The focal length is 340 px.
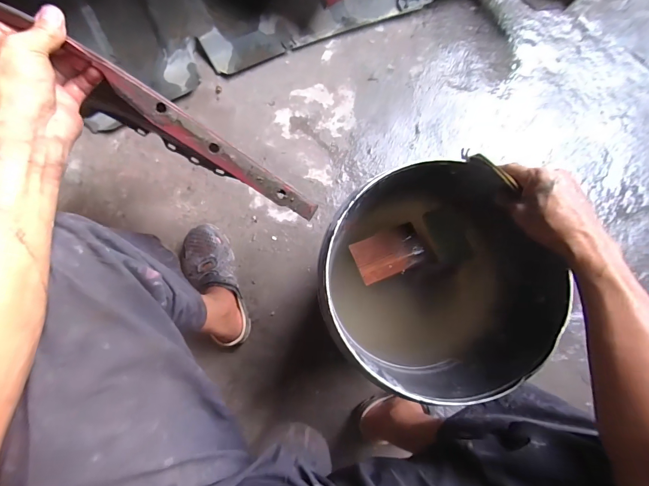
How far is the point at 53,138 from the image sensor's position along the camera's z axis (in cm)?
29.0

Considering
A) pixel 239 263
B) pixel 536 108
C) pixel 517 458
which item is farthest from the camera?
pixel 536 108

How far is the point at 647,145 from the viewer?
83.8 cm

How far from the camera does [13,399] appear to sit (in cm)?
25.2

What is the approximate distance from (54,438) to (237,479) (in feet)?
0.640

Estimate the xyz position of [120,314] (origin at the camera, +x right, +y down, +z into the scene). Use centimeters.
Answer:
(-20.2, 7.1, 33.8)

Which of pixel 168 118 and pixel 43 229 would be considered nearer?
pixel 43 229

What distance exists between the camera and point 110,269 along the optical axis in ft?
1.110

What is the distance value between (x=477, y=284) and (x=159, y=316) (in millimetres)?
510

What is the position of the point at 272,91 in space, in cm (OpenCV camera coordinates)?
(-12.9, -38.1, 85.3)

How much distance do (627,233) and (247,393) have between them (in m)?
0.941

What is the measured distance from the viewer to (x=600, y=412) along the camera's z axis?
1.013 feet

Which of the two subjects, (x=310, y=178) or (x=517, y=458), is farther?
(x=310, y=178)

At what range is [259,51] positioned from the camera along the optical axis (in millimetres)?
863

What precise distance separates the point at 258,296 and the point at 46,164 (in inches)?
20.50

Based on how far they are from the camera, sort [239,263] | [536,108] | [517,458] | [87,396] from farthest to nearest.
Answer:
[536,108], [239,263], [517,458], [87,396]

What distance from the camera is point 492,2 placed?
919mm

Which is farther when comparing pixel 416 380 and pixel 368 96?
pixel 368 96

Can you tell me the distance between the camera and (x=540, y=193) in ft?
1.284

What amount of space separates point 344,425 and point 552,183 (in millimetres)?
595

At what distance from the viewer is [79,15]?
32.62 inches

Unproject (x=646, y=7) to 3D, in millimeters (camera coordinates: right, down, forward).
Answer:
(857, -627, 908)

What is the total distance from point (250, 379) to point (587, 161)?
3.093 ft
